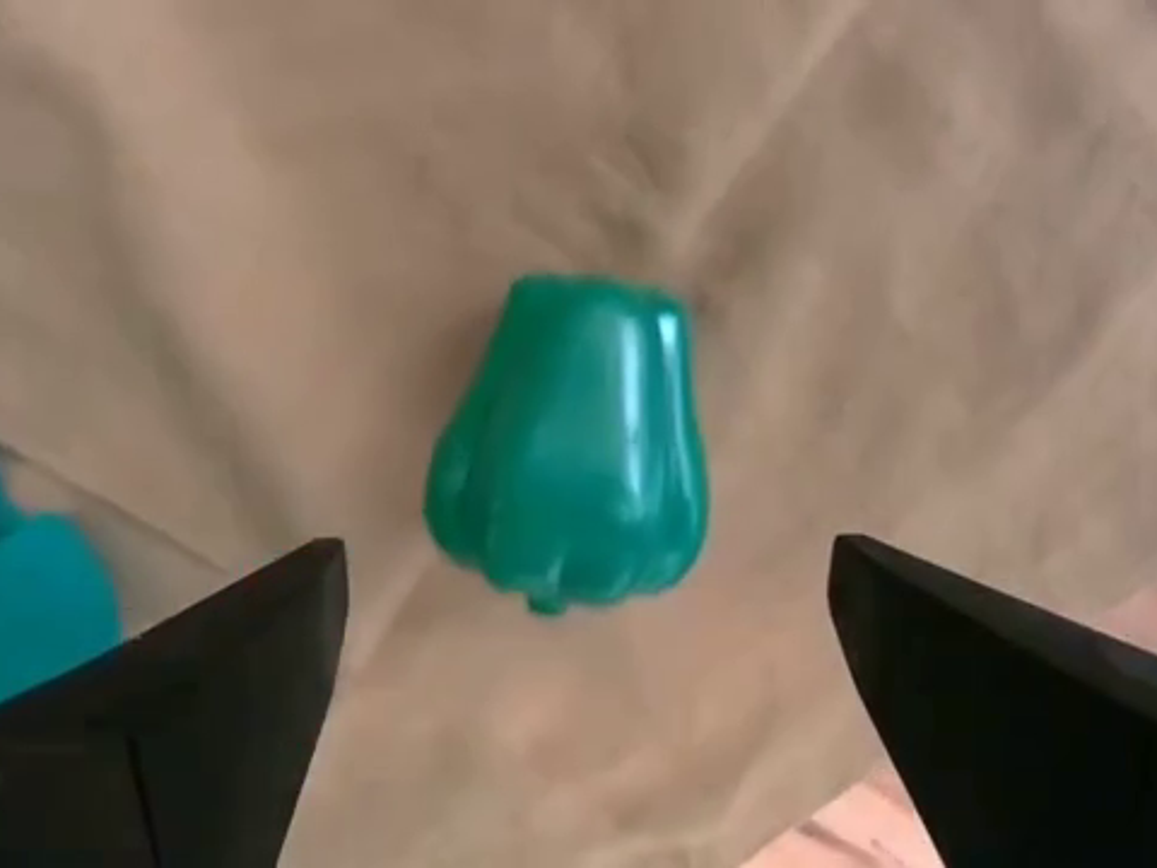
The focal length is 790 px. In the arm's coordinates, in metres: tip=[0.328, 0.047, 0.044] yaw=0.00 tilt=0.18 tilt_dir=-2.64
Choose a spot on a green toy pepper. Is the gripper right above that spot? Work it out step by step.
Green toy pepper: pixel (570, 447)
Where the gripper would land: (601, 532)
Gap right in the image ≈ -0.006 m
Gap up in the image ≈ 0.012 m
Image right, in the arm's axes = (cos(yaw), sin(yaw)) = (cos(0.00), sin(0.00)) = (1.000, 0.000)
Image up, in the arm's axes = (-sin(yaw), cos(yaw)) = (0.000, 1.000)
Move = gap right × image right + gap up × image up = -0.006 × (1.000, 0.000) + 0.012 × (0.000, 1.000) = (-0.006, 0.012) m
New position = tip + move = (0.328, 0.047) + (-0.006, 0.012) = (0.322, 0.059) m
Length of the move = √((-0.006)² + 0.012²) = 0.013 m
Lined up (within 0.02 m)? 0.013 < 0.02, so yes
